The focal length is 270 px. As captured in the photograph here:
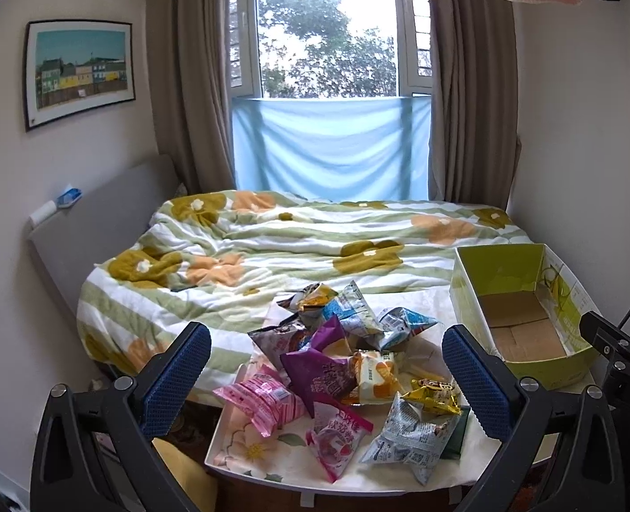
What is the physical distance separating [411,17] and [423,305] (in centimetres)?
167.3

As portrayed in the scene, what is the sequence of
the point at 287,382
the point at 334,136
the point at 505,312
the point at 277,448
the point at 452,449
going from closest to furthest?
1. the point at 452,449
2. the point at 277,448
3. the point at 287,382
4. the point at 505,312
5. the point at 334,136

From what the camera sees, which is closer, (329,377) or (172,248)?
(329,377)

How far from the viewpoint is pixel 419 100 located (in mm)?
1394

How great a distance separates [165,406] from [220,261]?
112.4 centimetres

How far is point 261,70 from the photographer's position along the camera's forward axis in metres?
1.408

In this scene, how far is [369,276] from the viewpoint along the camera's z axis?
93.6cm

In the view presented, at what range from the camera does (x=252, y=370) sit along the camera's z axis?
46.4 cm

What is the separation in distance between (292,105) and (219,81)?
47.6 centimetres

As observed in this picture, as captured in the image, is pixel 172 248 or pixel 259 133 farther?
pixel 259 133

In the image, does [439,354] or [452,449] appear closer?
[452,449]

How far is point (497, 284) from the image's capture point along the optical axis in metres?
0.541

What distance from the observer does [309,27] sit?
4.086ft

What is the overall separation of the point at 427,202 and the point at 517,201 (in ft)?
1.963

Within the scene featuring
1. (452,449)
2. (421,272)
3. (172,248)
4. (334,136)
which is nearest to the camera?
(452,449)

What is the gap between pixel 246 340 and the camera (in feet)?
2.577

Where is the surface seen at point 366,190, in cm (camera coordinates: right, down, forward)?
(33.0, -42.6, 173.6)

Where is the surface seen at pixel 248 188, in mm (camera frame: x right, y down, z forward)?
(-454, -456, 1807)

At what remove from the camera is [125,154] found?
118.8 cm

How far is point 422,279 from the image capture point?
89.9 centimetres

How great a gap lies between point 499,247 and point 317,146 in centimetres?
135.8

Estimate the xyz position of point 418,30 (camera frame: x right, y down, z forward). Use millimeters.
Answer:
(608, -1365, 1160)

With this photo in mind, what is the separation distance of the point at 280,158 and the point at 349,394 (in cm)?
157.8
